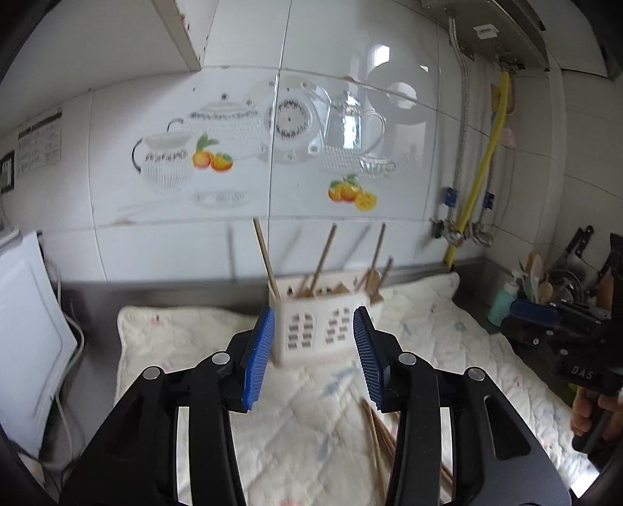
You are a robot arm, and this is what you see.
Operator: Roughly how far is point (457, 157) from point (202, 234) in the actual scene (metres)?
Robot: 0.518 m
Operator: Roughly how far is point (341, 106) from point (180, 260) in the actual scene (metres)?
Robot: 0.379 m
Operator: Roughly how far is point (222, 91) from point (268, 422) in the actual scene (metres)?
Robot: 0.485 m
